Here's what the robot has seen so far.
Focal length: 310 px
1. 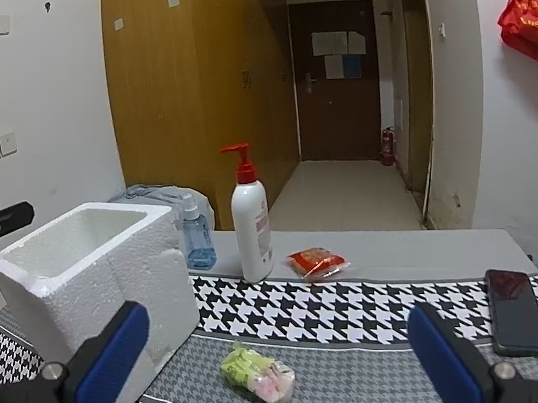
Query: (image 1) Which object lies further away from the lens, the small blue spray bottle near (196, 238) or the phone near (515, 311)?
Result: The small blue spray bottle
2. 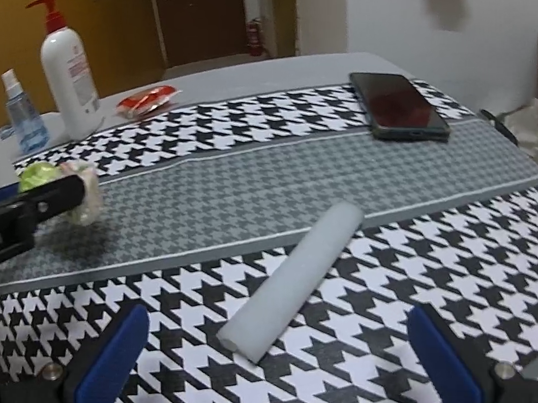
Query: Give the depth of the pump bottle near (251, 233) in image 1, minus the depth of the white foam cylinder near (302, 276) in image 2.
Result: 276 mm
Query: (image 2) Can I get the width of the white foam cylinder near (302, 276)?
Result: Approx. 22 mm
